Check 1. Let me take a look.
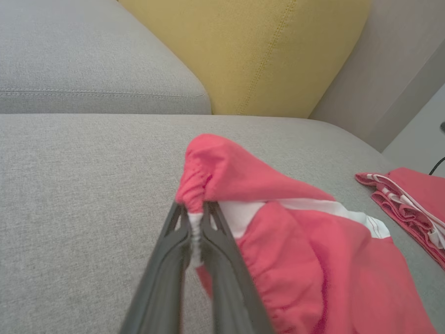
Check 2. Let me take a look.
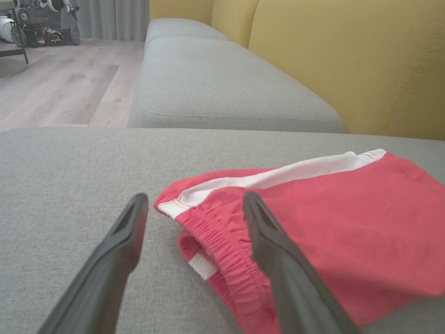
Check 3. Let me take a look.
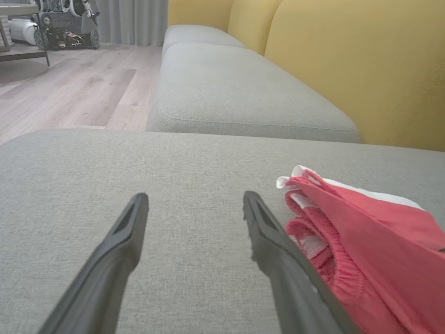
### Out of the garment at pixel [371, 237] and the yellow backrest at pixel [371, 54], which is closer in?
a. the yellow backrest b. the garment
b

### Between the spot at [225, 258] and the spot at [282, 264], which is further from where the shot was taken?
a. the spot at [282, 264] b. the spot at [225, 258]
b

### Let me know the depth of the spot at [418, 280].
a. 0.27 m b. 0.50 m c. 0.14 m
c

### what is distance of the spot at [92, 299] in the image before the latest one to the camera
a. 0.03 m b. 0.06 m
b

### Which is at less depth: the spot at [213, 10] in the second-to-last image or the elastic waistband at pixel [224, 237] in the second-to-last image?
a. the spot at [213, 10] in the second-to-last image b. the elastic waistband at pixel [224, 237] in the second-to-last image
b

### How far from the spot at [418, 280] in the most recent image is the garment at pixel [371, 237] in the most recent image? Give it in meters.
0.03 m

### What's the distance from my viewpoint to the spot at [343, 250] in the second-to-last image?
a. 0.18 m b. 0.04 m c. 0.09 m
a

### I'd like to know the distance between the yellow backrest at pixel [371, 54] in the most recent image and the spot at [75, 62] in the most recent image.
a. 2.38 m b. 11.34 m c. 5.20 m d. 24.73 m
a

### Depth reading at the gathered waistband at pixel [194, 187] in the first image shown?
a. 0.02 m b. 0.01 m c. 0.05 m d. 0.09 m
d

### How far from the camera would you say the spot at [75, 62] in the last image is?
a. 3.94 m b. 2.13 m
b

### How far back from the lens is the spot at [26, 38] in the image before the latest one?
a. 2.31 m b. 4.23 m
a

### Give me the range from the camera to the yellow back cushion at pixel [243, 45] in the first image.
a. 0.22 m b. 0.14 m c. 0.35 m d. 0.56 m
d

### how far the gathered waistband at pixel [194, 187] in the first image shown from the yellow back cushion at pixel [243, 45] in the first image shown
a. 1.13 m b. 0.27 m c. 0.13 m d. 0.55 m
d

